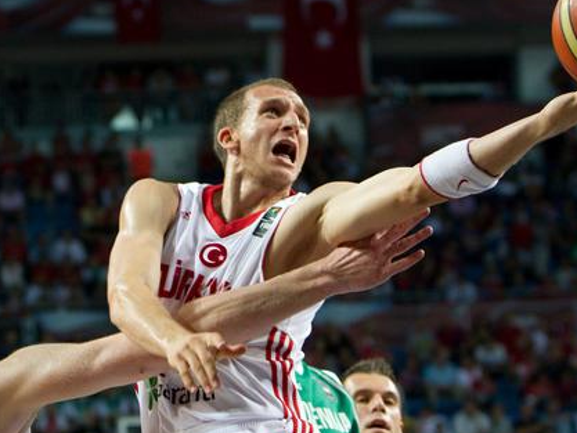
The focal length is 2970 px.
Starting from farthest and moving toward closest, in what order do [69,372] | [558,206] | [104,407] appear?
[558,206] → [104,407] → [69,372]

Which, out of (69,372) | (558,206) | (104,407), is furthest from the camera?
(558,206)

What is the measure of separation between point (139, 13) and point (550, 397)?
18329 millimetres

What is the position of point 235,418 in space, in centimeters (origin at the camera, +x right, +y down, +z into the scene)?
(-19, 73, 1068)

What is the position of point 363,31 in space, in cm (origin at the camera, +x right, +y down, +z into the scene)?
(144, -359, 5754)

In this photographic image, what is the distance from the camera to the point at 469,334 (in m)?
41.1

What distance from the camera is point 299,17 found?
54.1 meters

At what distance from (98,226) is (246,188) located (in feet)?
119

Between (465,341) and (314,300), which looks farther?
(465,341)

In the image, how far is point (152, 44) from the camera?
2304 inches

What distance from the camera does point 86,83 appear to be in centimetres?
5907

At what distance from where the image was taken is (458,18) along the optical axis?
57.5 metres

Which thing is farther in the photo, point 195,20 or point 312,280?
point 195,20

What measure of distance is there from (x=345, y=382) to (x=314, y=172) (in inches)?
1399

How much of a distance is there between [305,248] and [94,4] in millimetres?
45051

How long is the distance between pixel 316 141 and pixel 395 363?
46.9ft

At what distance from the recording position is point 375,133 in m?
54.3

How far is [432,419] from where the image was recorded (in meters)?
36.7

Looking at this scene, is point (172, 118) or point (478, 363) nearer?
point (478, 363)

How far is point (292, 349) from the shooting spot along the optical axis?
11.1 m

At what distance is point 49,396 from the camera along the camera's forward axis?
338 inches

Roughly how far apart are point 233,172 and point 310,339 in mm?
28210

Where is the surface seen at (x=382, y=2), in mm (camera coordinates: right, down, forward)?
(1794, -4091, 56766)
